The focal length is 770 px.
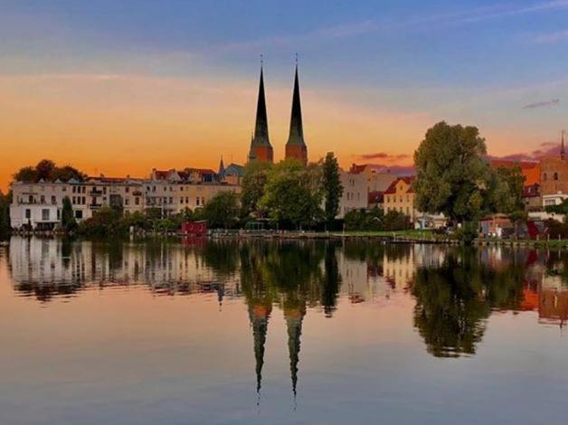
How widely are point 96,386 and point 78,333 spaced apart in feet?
20.8

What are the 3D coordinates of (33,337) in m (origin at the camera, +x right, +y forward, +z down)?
(-6.11, 18.88, 3.07)

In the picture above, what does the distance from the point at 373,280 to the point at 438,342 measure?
18.1m

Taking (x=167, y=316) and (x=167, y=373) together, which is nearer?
(x=167, y=373)

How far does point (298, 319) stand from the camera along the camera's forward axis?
72.9 feet

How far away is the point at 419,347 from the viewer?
17.6 m

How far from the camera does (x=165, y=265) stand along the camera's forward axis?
4818 cm

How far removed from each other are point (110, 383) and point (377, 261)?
131 ft

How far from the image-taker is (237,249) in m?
75.2

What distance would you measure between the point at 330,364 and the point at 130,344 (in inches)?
197

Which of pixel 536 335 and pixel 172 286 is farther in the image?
pixel 172 286

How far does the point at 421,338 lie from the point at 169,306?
980 centimetres

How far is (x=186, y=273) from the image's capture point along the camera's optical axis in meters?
41.0

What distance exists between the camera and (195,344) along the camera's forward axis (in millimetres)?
17945

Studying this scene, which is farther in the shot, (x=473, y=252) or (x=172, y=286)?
(x=473, y=252)

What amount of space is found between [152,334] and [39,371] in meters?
4.93

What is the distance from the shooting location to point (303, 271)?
138ft

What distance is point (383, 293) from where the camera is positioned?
99.0 feet

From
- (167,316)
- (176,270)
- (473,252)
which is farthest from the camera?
(473,252)

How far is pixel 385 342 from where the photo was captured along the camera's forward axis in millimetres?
18302

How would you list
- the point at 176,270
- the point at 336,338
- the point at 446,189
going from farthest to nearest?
1. the point at 446,189
2. the point at 176,270
3. the point at 336,338

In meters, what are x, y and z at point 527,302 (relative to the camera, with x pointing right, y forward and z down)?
(8.56, 26.79, 3.17)

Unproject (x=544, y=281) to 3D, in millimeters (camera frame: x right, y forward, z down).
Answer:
(12033, 35295, 3212)
